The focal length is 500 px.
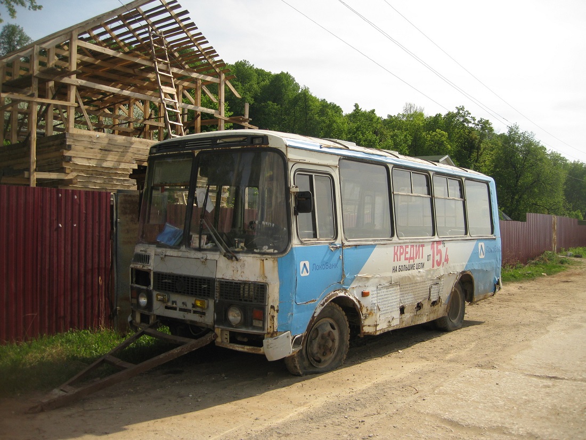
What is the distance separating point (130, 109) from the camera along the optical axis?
1739 centimetres

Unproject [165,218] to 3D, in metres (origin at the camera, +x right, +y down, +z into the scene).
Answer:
(-1.60, -0.01, 6.33)

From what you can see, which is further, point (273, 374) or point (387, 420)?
point (273, 374)

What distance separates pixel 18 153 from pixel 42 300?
6088 mm

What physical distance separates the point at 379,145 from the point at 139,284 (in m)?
38.6

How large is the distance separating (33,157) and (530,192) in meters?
46.5

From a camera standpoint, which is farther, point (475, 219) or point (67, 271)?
point (475, 219)

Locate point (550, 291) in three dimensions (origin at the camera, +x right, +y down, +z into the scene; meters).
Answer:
(7.76, 2.15, 15.16)

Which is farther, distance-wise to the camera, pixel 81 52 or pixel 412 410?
pixel 81 52

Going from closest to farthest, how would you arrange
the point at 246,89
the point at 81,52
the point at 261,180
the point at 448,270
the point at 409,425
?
the point at 409,425, the point at 261,180, the point at 448,270, the point at 81,52, the point at 246,89

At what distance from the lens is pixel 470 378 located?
6.19m

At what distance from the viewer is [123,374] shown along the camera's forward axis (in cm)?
521

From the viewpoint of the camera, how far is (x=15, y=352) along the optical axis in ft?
20.2

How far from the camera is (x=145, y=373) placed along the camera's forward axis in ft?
20.9

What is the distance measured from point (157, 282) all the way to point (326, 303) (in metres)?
2.09

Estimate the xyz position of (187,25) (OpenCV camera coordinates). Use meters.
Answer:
(-2.89, -5.35, 13.85)

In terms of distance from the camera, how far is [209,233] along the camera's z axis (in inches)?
230

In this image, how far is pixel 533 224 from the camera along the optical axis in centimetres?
2481

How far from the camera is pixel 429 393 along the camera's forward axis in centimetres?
564

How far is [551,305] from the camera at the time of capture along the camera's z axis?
1227 cm

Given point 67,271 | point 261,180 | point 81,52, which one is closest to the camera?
point 261,180

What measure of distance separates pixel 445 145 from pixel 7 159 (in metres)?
58.1

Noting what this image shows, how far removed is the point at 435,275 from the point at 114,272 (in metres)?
5.24
